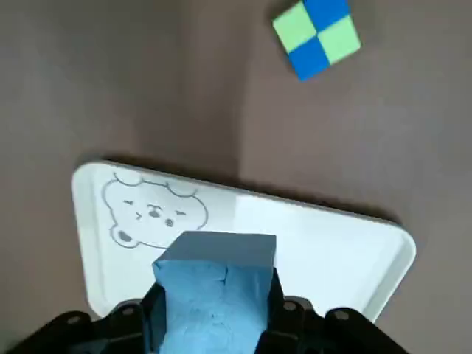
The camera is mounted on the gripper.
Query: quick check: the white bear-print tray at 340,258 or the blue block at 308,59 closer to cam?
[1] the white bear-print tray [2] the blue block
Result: 2
